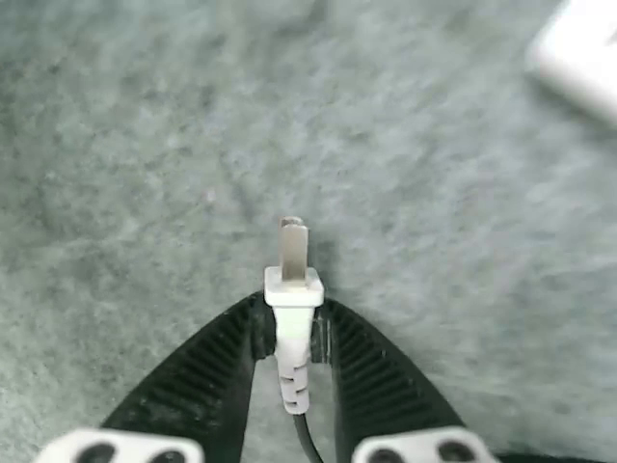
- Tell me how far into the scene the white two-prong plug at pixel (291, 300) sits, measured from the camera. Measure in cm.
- Around 11.6 cm.
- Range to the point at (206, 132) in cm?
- Around 12.8 cm.
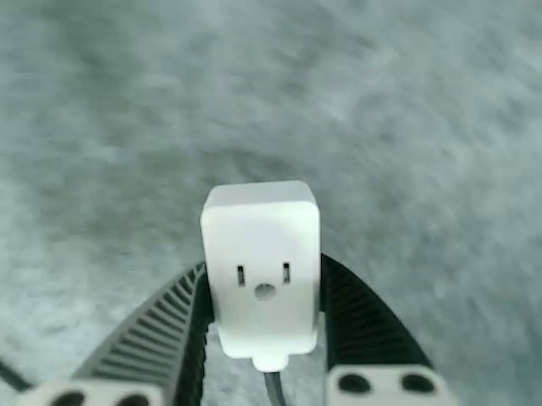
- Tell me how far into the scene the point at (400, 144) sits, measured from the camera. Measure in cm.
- Around 11.9 cm.
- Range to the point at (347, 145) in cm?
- Around 12.0 cm.
